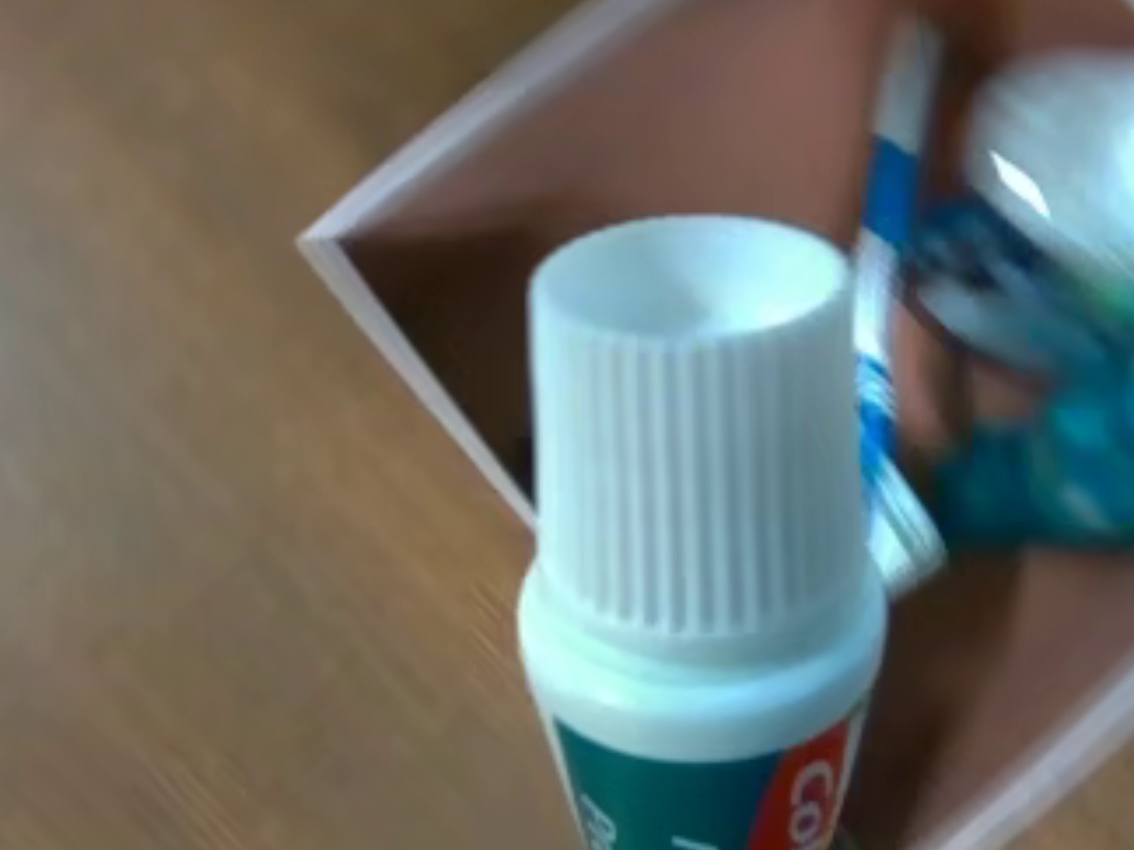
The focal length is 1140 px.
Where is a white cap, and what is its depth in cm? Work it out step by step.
Position in the image: (705, 564)
Endpoints: (538, 442), (857, 438)
Span in the image = √((857 - 538)² + (442 - 438)²) = 319 px
True span ≈ 1.7 cm
Distance from the camera = focal length · true span / span in the image = 1140 · 1.7 / 319 = 6.1 cm
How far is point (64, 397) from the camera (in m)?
0.329
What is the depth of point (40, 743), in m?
0.318
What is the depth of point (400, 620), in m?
0.329
